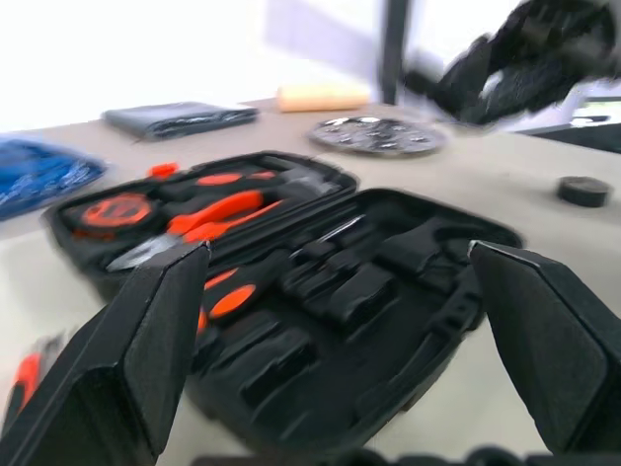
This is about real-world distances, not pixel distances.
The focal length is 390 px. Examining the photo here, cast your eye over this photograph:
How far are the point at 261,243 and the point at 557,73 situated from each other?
0.653 feet

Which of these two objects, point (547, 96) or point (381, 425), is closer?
point (381, 425)

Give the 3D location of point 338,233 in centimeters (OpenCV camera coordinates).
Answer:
(2.0, 0.1, 28.6)

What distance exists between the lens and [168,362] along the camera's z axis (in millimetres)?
74

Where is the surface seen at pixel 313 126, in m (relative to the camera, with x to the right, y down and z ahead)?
(0.004, -0.165, 0.607)

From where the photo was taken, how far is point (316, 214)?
0.294m

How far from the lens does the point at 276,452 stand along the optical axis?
0.445 feet

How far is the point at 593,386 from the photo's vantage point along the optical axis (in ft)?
0.199

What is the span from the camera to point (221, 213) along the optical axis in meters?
0.293

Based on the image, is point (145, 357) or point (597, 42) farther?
point (597, 42)

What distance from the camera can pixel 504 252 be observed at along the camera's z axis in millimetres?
89

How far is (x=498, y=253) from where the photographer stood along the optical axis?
3.59 inches

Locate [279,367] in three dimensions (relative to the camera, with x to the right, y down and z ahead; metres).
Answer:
(-0.014, 0.061, 0.176)

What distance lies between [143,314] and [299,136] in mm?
542

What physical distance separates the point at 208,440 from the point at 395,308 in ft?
0.395

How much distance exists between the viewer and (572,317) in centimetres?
6.6

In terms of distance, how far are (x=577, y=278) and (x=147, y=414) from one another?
0.267ft

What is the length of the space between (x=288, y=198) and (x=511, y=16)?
18.9 cm

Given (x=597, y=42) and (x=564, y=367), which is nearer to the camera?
(x=564, y=367)

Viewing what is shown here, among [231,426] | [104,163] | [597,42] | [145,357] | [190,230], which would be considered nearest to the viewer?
[145,357]

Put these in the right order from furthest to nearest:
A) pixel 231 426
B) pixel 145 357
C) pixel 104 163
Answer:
pixel 104 163 → pixel 231 426 → pixel 145 357

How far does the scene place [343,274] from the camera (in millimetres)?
240

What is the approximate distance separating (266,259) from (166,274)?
0.170 metres
